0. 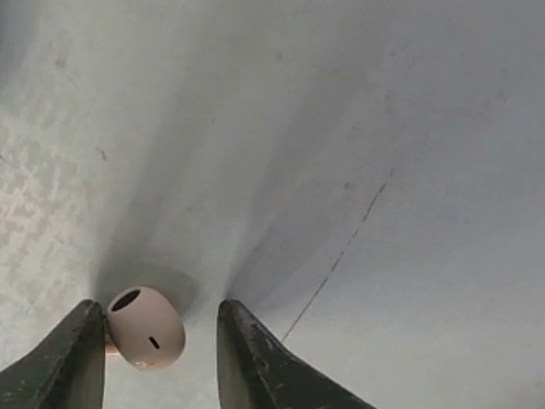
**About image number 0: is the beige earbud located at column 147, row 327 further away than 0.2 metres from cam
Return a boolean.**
False

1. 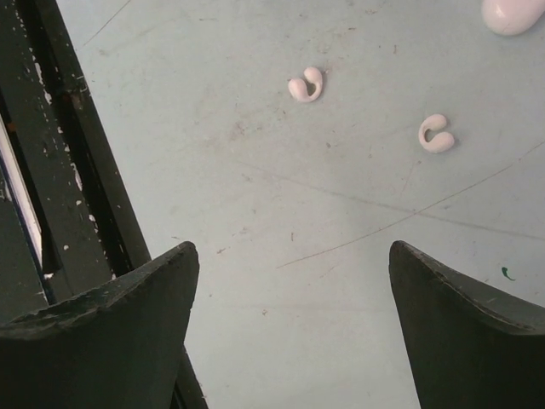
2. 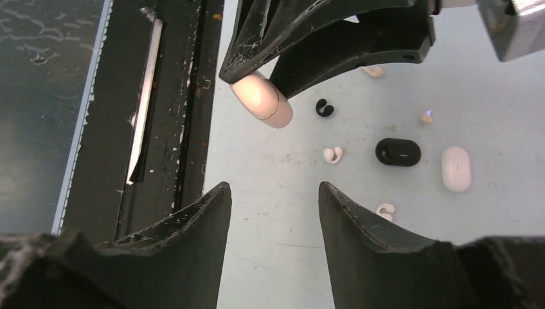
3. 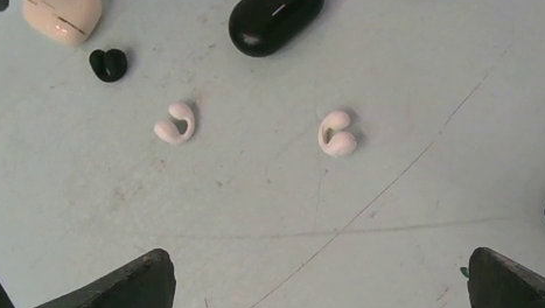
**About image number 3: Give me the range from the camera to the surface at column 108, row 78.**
The camera is 0.360 metres from the surface at column 108, row 78.

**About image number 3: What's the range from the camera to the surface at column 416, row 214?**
0.289 metres or so.

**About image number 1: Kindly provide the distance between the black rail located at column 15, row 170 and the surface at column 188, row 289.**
0.271 metres or so.

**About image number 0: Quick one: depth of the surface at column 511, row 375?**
0.166 metres from the camera.

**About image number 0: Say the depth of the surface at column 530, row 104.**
I'd estimate 0.127 metres.

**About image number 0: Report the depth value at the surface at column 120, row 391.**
The camera is 0.162 metres from the surface at column 120, row 391.

